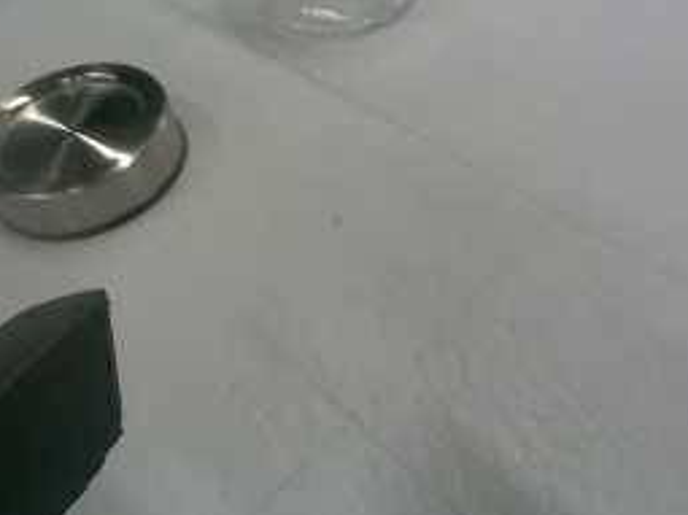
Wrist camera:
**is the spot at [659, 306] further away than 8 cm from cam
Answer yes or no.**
yes

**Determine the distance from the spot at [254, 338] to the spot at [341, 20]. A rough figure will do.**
16 cm

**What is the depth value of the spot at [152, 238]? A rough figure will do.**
20 cm

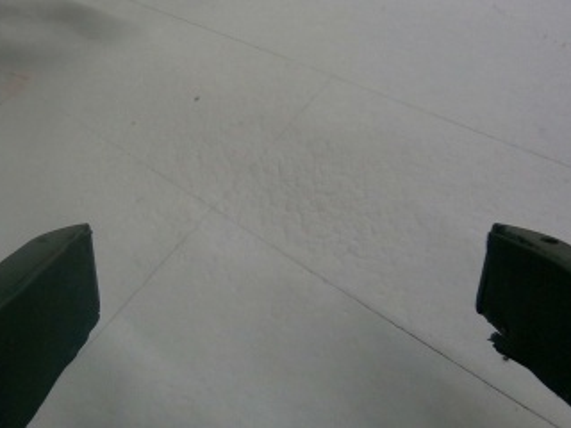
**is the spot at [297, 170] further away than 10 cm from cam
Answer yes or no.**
yes

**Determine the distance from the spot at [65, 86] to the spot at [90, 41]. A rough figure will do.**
4 cm

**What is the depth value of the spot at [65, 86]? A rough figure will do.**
21 cm

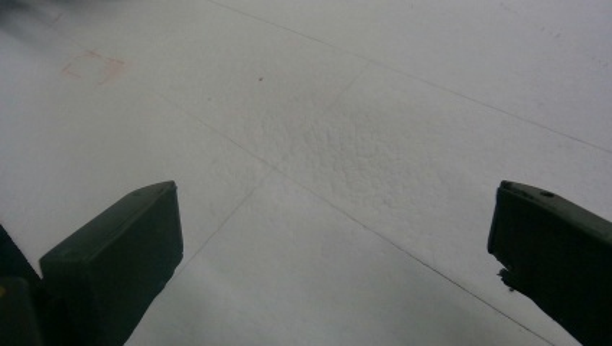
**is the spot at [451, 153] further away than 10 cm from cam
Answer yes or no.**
yes

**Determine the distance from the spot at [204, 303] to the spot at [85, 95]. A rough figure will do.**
17 cm

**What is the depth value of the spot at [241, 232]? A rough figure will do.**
15 cm

